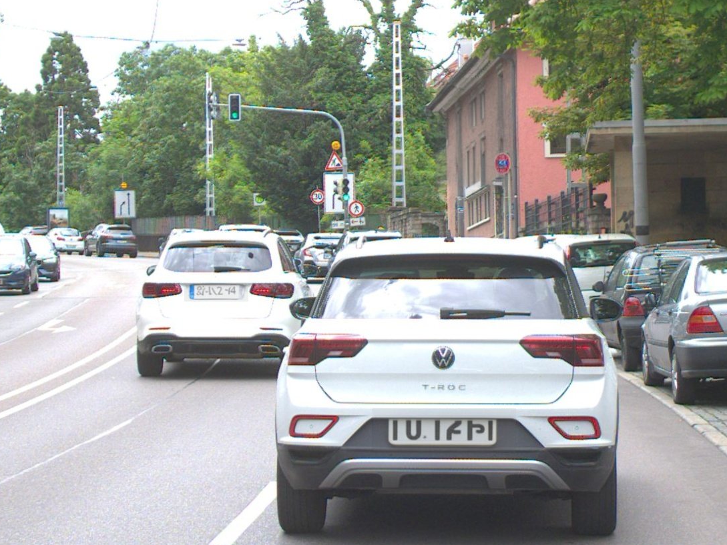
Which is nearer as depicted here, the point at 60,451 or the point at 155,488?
the point at 155,488

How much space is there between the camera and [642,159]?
4478 centimetres

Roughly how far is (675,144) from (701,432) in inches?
1153

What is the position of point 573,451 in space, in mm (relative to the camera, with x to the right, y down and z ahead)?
(976, 832, 10672)

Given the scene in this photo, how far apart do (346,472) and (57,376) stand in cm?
1510

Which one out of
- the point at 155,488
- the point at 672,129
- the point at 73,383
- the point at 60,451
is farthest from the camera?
the point at 672,129

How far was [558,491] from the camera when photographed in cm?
1070

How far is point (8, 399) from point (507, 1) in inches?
515

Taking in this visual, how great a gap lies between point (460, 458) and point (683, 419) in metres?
9.26

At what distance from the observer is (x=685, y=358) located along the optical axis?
21.6m

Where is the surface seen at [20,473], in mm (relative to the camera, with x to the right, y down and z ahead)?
(-2308, 1341, 15336)

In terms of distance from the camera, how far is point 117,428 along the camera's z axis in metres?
18.8

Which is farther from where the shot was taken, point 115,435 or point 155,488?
point 115,435

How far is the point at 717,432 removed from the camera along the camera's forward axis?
18.2 meters

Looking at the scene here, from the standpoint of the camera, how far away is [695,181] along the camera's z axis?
47.9 metres

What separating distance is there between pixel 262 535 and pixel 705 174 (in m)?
36.7

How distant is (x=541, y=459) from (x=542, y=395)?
30cm

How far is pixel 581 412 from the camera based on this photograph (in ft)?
35.4

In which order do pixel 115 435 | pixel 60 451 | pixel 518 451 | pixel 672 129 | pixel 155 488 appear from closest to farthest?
1. pixel 518 451
2. pixel 155 488
3. pixel 60 451
4. pixel 115 435
5. pixel 672 129

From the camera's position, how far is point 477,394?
35.3 feet

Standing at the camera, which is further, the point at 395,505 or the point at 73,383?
the point at 73,383

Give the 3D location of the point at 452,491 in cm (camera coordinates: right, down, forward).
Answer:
(42, 102, 1072)

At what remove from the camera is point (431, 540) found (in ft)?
39.2
